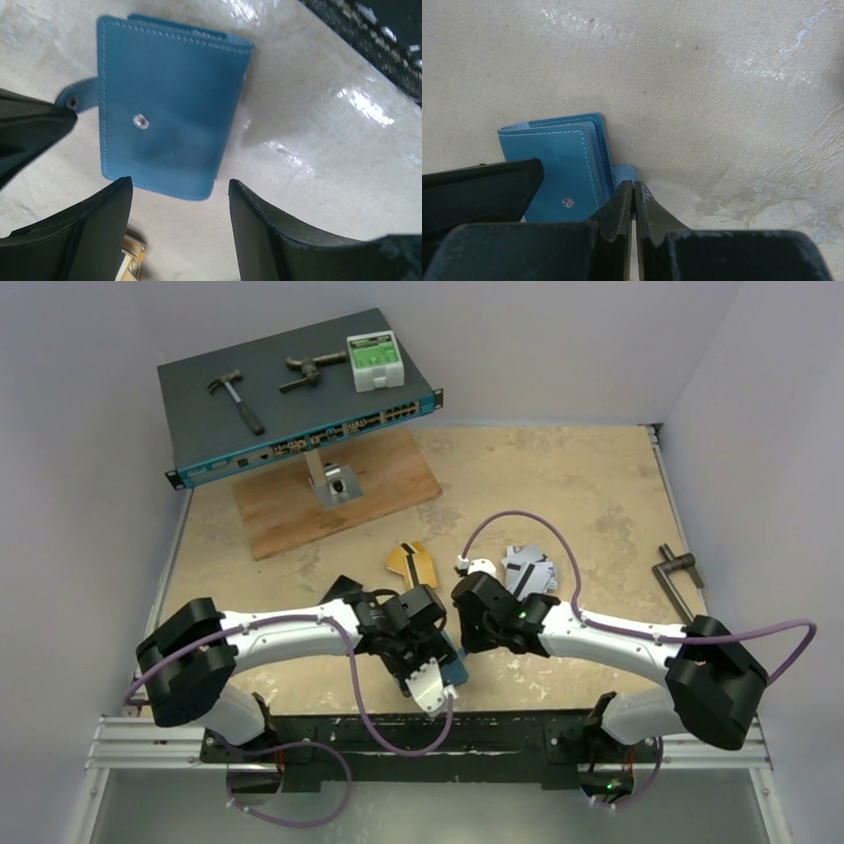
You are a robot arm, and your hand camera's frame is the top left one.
Query: How far are you from the card holder at (169,112)? Measure from the fingertips.
Result: Around 43 millimetres.
